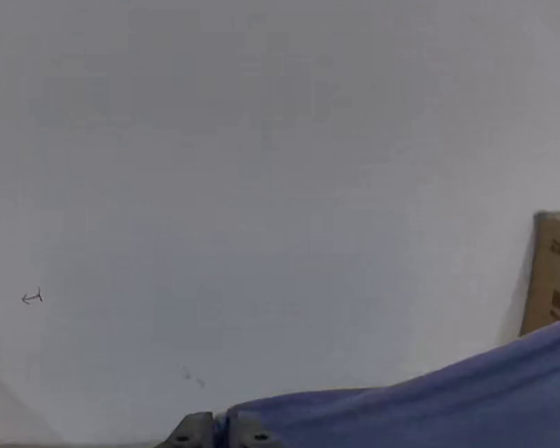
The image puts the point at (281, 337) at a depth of 83.9 centimeters.
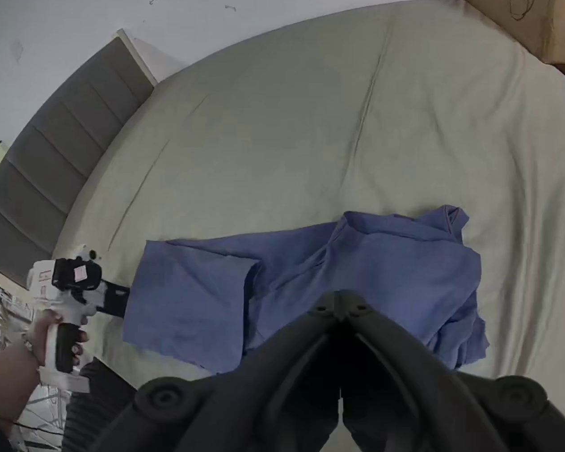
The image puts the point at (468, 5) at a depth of 45.8 centimeters.
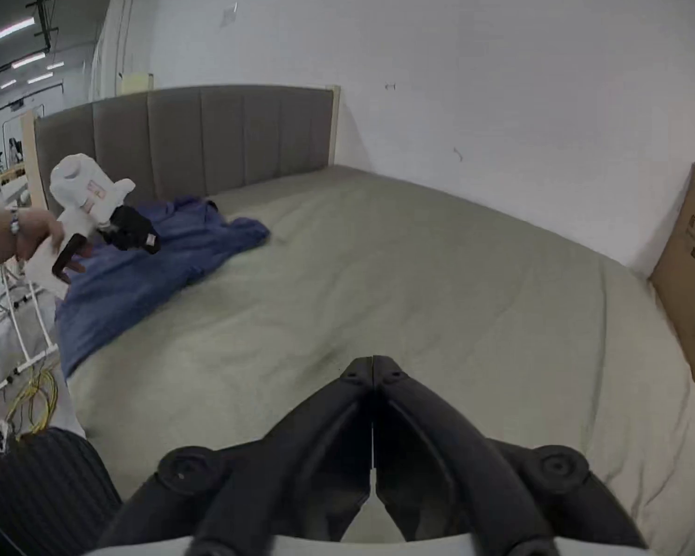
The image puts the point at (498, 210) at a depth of 87.0 centimeters.
